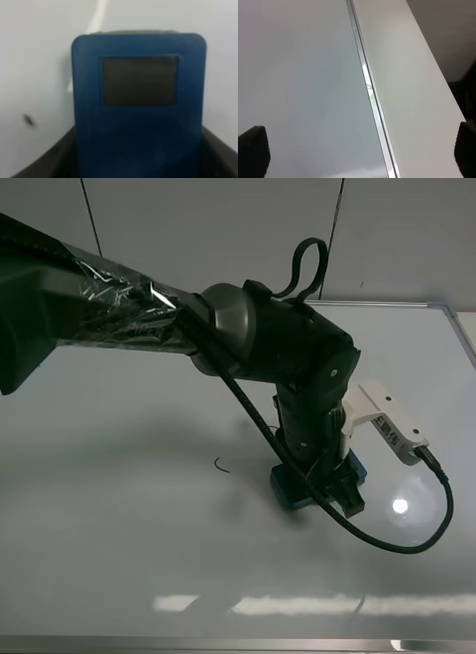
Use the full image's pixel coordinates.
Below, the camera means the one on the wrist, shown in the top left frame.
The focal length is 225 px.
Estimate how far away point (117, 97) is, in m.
0.088
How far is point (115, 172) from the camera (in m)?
0.093
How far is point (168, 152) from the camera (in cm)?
9.2
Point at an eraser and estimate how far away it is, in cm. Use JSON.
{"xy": [138, 93], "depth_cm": 8.8}
